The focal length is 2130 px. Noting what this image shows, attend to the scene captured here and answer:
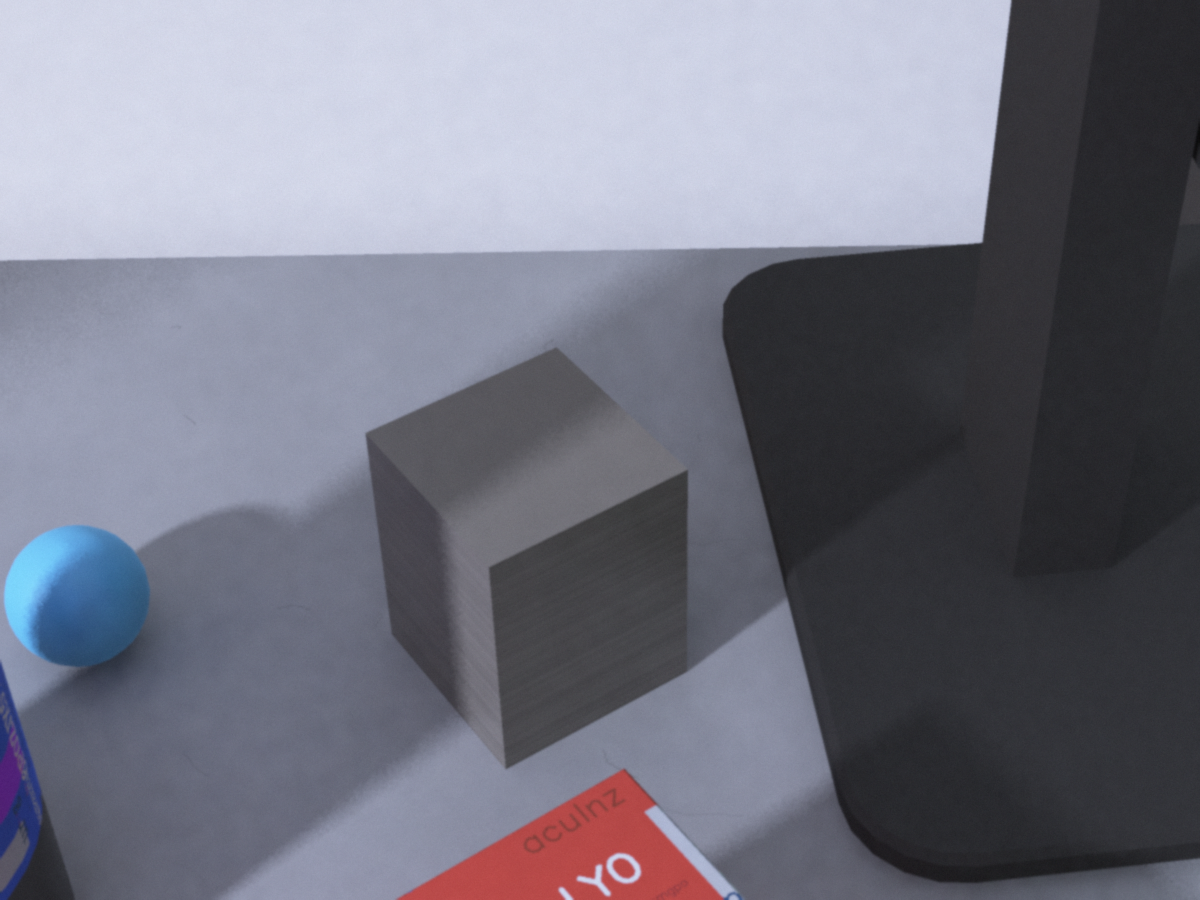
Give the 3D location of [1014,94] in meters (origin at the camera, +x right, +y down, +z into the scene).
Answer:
(0.094, -0.081, 0.482)

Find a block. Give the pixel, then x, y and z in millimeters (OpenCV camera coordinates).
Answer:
[533,552], at (-14, 22, 457)

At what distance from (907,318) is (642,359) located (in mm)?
76

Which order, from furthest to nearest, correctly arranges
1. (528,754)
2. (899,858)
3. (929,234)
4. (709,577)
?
(929,234) → (709,577) → (528,754) → (899,858)

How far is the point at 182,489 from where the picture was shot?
1.869 ft

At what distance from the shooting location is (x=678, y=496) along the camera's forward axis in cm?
47.6

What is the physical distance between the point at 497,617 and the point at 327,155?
1.93 meters

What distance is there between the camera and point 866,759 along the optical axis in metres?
0.48

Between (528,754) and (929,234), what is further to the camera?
(929,234)

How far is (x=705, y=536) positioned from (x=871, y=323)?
0.09 metres

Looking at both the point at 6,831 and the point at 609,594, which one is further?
the point at 609,594

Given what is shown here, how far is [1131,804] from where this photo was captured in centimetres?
47.2

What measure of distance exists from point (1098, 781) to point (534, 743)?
12.9cm

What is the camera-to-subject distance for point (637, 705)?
0.51m

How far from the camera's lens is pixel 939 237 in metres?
2.20

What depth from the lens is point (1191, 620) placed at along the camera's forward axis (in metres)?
0.51

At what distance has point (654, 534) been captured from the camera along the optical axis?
0.48 metres

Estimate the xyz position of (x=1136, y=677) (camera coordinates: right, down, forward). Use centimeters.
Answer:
(12.6, 5.3, 49.9)
